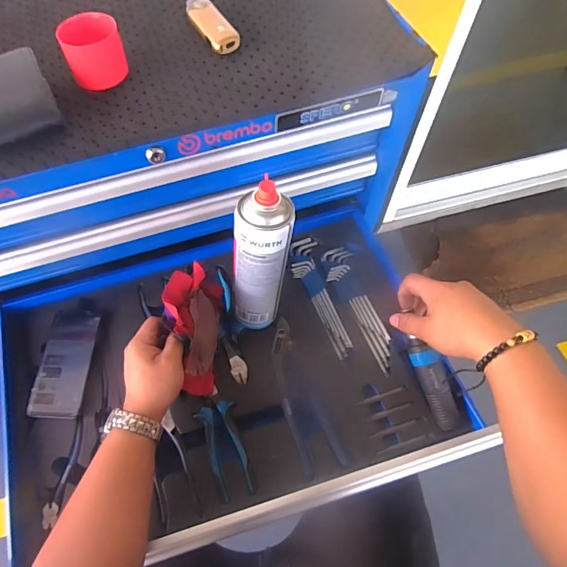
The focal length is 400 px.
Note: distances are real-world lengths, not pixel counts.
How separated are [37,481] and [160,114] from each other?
1.546 ft

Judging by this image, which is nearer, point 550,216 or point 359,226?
point 359,226

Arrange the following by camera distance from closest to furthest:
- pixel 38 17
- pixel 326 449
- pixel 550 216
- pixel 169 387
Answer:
1. pixel 169 387
2. pixel 326 449
3. pixel 38 17
4. pixel 550 216

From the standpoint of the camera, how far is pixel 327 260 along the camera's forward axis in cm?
66.6

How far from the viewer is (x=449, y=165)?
2097 mm

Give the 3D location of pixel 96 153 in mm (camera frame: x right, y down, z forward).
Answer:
(-200, -135, 428)

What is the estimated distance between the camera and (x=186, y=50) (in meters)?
0.523

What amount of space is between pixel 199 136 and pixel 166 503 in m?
0.437

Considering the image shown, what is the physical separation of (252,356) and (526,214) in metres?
1.506

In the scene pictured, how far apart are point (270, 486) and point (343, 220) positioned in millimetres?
437

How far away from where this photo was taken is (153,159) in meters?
0.457

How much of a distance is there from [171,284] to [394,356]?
325 mm

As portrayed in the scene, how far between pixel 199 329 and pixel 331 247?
0.287 meters

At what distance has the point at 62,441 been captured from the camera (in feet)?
1.571

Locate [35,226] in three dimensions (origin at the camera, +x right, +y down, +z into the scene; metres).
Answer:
(-0.347, -0.077, 0.539)

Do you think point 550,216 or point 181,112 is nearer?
point 181,112

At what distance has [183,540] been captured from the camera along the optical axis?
40.0 cm

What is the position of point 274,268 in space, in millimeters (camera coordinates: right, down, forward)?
(-13, -13, 479)

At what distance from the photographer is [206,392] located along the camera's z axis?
515mm

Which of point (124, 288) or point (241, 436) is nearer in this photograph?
point (241, 436)

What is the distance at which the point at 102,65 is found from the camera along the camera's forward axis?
46.8 centimetres

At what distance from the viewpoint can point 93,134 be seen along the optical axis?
434mm

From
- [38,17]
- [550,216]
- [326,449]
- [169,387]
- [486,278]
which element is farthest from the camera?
[550,216]
